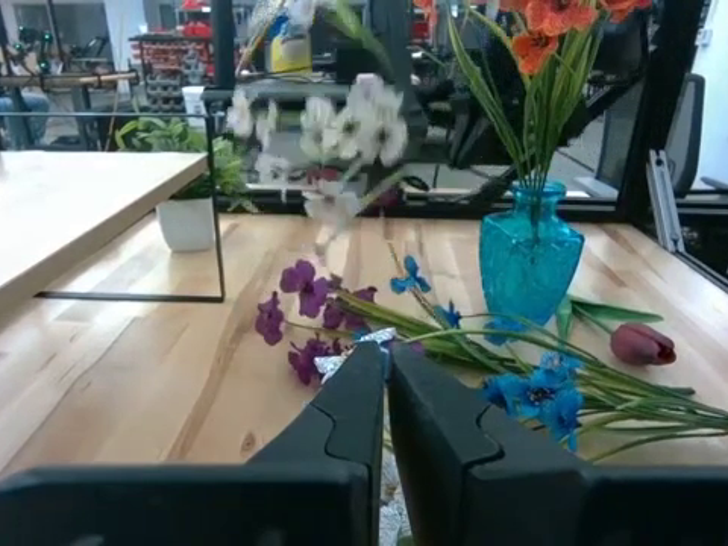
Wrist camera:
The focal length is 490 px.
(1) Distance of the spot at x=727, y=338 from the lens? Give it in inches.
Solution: 19.6
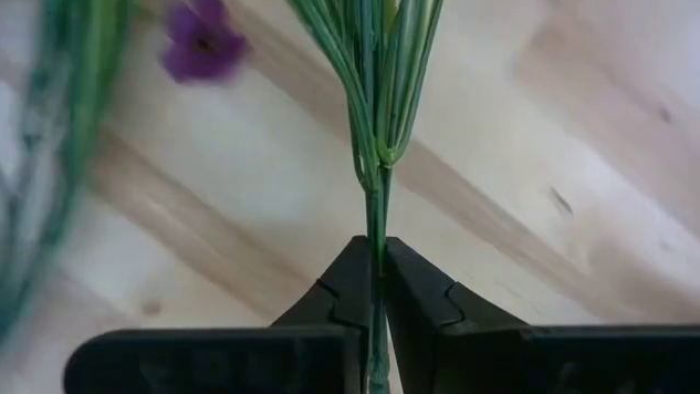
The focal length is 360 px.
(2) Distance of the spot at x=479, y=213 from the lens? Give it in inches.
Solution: 6.2
